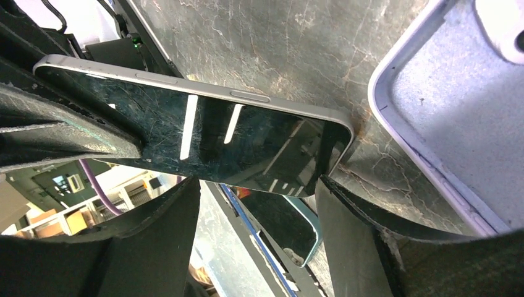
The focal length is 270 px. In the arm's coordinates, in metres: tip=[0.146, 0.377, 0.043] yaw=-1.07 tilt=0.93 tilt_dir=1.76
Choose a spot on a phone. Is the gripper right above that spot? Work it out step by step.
Phone: at (246, 139)
Going straight down, the gripper lands at: (257, 179)
Offset right in the picture ≈ -0.001 m
Offset up in the picture ≈ 0.029 m
Picture right, in the arm's axes = (cos(yaw), sin(yaw)) = (cos(-1.07), sin(-1.07)) = (0.480, -0.877)
Picture up, in the arm's axes = (-sin(yaw), cos(yaw)) = (0.877, 0.480)
Move = offset right × picture right + offset up × picture up = -0.001 × (0.480, -0.877) + 0.029 × (0.877, 0.480) = (0.025, 0.015) m
New position = tip + move = (0.146, 0.377) + (0.025, 0.015) = (0.171, 0.392) m
Length of the move = √(0.025² + 0.015²) = 0.029 m
Lined up (within 0.02 m)? 0.029 ≥ 0.02, so no
